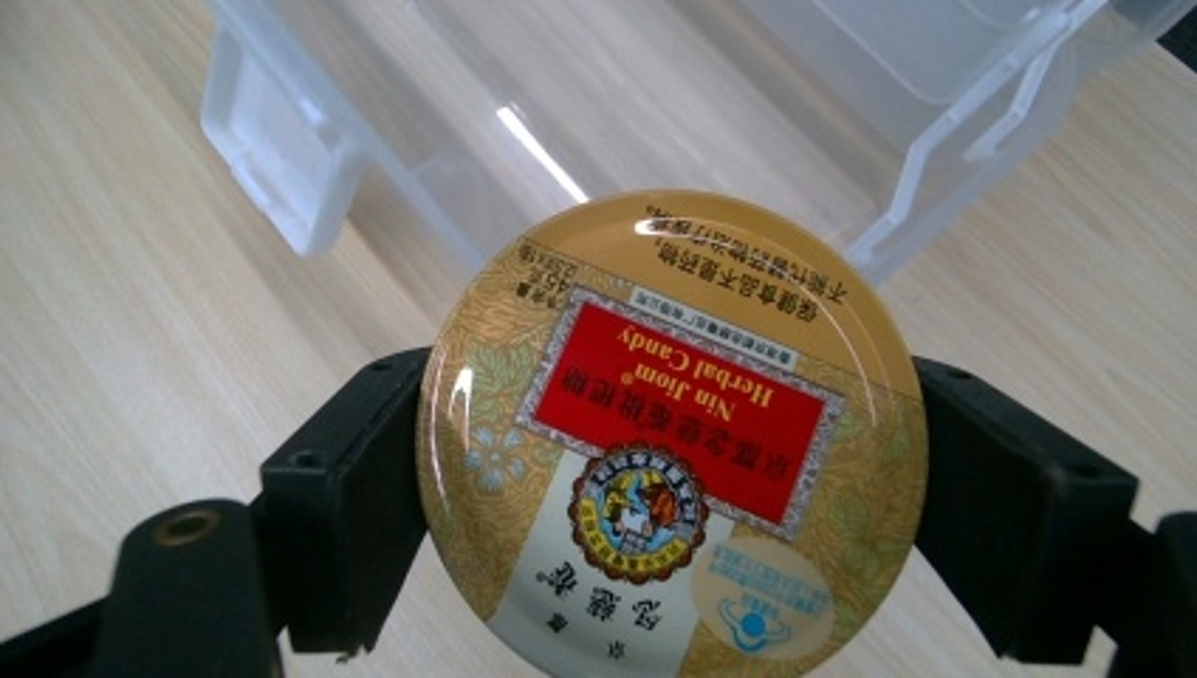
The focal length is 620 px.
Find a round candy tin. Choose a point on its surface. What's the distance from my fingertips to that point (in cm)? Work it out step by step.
Where the fingertips would meet: pixel (646, 374), depth ≈ 11.2 cm
Round candy tin: pixel (676, 430), depth ≈ 7.8 cm
Forward = object depth − fingertip depth = 7.8 − 11.2 = -3.4 cm
Right of the fingertips ≈ 0.1 cm
Down from the fingertips ≈ 0.5 cm
Distance = √(forward² + right² + down²) = √((-3.4)² + 0.1² + 0.5²) = 3.4 cm
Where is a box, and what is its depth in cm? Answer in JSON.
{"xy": [845, 111], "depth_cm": 30.0}
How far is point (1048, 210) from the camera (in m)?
0.293
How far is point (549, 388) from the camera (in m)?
0.079
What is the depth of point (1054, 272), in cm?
28.3
